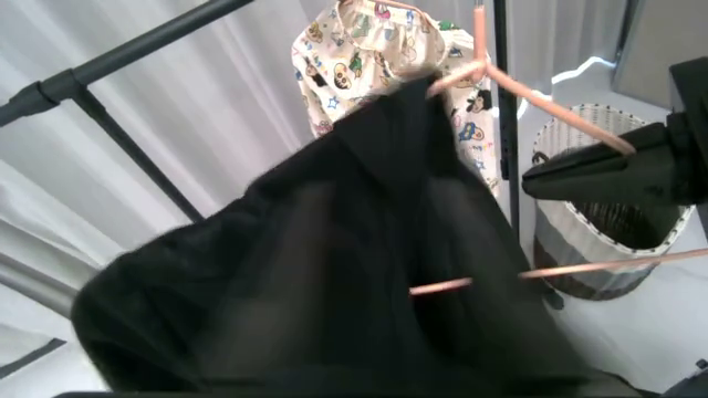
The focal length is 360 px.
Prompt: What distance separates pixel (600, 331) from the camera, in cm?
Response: 106.9 centimetres

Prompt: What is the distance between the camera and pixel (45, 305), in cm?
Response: 138.5 centimetres

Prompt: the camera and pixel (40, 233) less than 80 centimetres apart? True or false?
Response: False

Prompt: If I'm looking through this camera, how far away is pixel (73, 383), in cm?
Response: 151.9 centimetres

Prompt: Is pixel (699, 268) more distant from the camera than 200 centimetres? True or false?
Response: False

